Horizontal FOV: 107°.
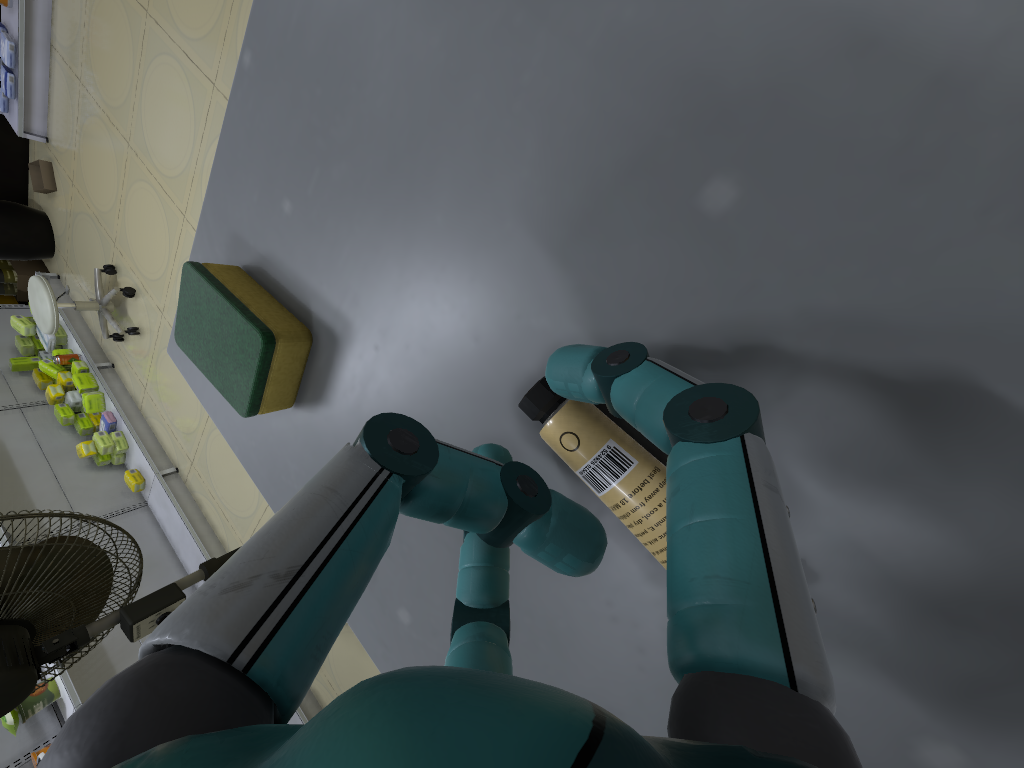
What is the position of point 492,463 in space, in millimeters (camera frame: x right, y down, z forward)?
(-5, 21, 99)

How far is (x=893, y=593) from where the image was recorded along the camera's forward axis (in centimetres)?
12.6

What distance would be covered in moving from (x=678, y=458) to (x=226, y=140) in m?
0.337

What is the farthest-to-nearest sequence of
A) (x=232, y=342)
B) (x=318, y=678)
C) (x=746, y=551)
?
1. (x=318, y=678)
2. (x=232, y=342)
3. (x=746, y=551)

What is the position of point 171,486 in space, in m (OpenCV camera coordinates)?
(-1.991, 0.599, 2.213)

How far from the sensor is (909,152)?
10.8 centimetres

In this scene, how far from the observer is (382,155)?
19.5 cm

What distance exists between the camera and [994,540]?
11.3 cm

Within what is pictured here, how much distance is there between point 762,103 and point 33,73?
3.885m

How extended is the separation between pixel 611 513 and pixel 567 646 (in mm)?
80

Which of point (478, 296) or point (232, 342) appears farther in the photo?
point (232, 342)

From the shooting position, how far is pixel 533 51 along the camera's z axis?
5.96 inches

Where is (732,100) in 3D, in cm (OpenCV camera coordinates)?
(7.3, -9.3, 12.4)

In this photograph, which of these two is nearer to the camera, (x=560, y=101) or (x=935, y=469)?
(x=935, y=469)

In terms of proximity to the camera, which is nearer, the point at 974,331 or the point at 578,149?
the point at 974,331

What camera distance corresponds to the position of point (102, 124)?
6.615 feet

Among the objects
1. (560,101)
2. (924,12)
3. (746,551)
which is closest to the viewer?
(746,551)

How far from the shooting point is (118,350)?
2.411m

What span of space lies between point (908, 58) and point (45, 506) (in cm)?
335.2

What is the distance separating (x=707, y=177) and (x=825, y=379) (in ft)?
0.259

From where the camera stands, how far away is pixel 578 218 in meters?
0.154

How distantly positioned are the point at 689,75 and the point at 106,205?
10.641ft

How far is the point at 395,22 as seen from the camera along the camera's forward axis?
17.9cm
